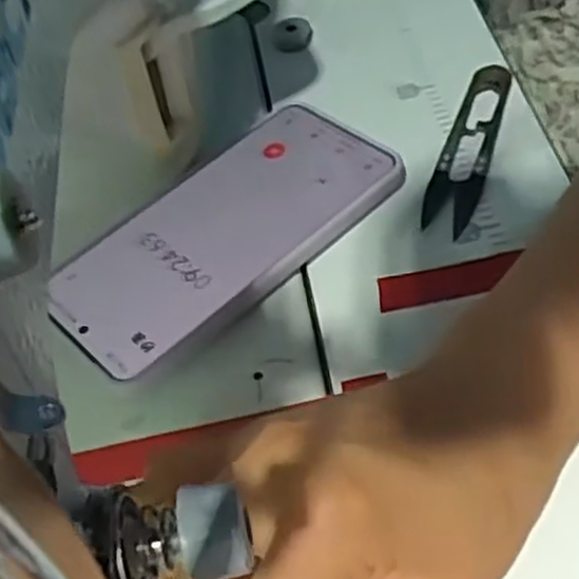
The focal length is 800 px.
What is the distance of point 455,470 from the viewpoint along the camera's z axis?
0.208 metres

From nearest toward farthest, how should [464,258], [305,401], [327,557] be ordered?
[327,557], [305,401], [464,258]

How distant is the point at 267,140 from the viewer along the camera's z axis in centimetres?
37.1

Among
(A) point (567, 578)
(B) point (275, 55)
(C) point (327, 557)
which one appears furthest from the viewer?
(B) point (275, 55)

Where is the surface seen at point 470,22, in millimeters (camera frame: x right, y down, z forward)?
(93, -136, 412)

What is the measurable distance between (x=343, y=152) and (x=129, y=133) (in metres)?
0.094

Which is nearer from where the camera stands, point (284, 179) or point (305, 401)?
point (305, 401)

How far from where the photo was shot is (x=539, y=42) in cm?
86.6

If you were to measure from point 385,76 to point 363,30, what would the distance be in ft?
0.128

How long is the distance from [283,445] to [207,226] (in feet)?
0.505

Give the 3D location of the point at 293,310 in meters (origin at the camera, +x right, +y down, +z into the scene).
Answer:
(0.002, 0.009, 0.326)

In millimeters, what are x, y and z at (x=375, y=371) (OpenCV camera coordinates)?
(33, 31, 302)

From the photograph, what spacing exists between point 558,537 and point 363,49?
0.270 meters

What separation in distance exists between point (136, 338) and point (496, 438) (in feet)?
0.493

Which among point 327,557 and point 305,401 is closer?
point 327,557

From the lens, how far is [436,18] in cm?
42.8

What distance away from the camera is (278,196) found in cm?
35.1

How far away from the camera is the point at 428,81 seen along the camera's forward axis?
1.310 ft

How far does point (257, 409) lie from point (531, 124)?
18.6 cm

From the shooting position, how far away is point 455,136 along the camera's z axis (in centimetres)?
37.2

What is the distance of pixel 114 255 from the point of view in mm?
340

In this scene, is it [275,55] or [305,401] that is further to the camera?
[275,55]

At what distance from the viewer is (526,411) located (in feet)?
0.742
